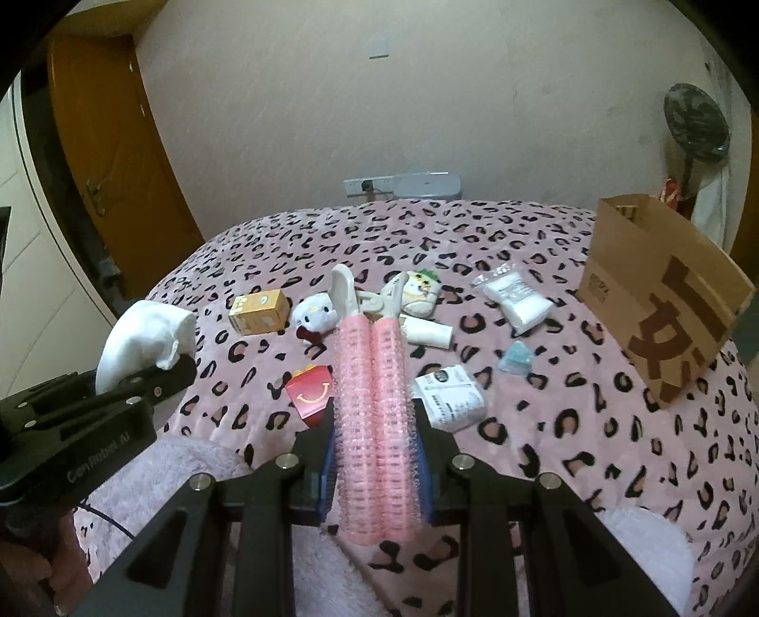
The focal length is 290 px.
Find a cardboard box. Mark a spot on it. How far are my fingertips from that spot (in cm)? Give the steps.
Where the fingertips would meet: at (375, 409), depth ~ 12.9 cm
Cardboard box: at (256, 313), depth ~ 40.2 cm
Forward = object depth - fingertip depth = 40.2 - 12.9 = 27.3 cm
Right of the fingertips ~ -17.0 cm
Down from the fingertips ~ -5.8 cm
Total distance = sqrt(forward**2 + right**2 + down**2) = sqrt(27.3**2 + (-17.0)**2 + (-5.8)**2) = 32.7 cm
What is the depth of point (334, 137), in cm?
114.8
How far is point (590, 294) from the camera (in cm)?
33.5
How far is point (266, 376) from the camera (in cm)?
36.7
